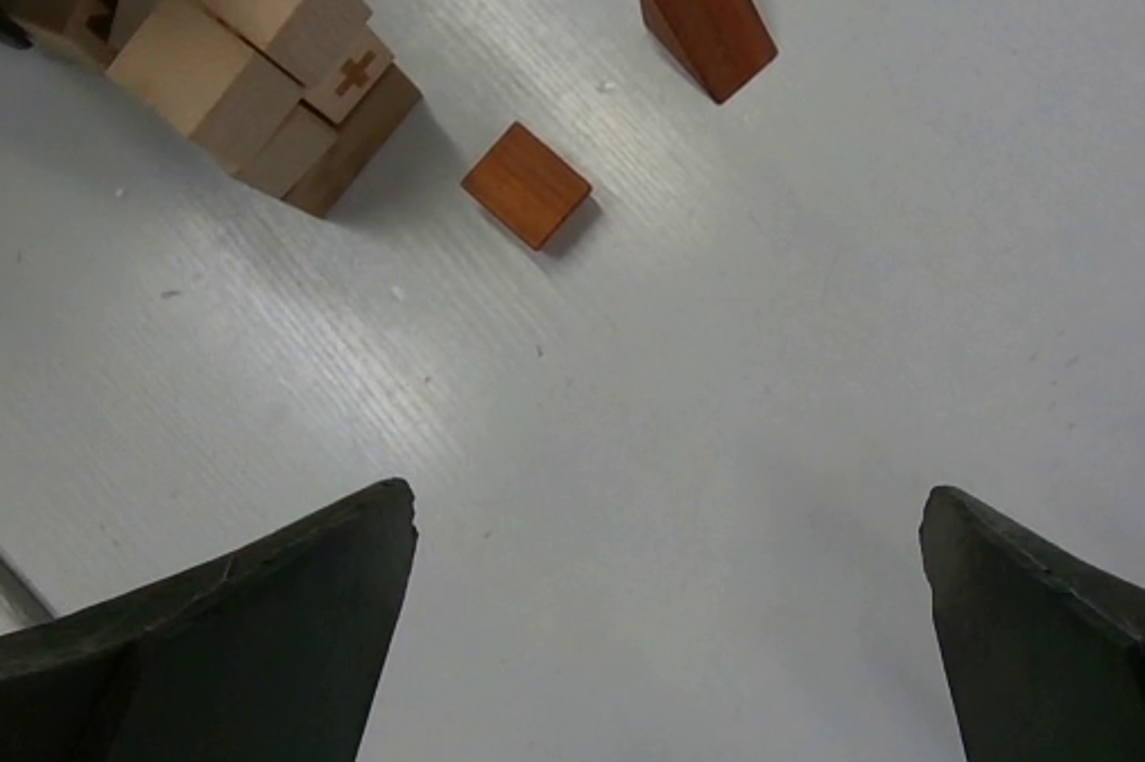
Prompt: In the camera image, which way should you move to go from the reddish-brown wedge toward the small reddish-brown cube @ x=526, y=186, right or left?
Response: Left

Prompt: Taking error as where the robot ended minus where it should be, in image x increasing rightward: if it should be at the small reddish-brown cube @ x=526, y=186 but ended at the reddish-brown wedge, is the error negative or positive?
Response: Positive

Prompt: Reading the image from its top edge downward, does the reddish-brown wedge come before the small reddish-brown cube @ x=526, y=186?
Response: Yes

